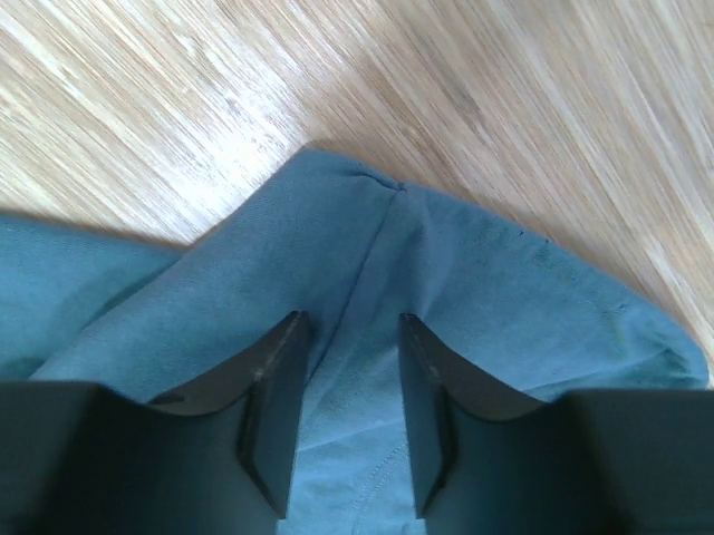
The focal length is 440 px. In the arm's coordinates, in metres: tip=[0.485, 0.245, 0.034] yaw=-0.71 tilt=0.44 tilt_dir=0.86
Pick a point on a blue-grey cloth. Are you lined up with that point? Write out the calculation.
Blue-grey cloth: pixel (350, 245)
Going straight down, the gripper lands at: (350, 315)
Offset right in the image ≈ 0.000 m
Offset up in the image ≈ 0.025 m
Image right, in the arm's axes = (cos(yaw), sin(yaw)) = (cos(-0.71), sin(-0.71)) = (0.758, -0.652)
Image up, in the arm's axes = (-sin(yaw), cos(yaw)) = (0.652, 0.758)
Move = offset right × image right + offset up × image up = 0.000 × (0.758, -0.652) + 0.025 × (0.652, 0.758) = (0.016, 0.019) m
Goal = tip + move = (0.485, 0.245) + (0.016, 0.019) = (0.501, 0.264) m
Length of the move = √(0.016² + 0.019²) = 0.025 m
Lined up (within 0.02 m)? 0.025 ≥ 0.02, so no
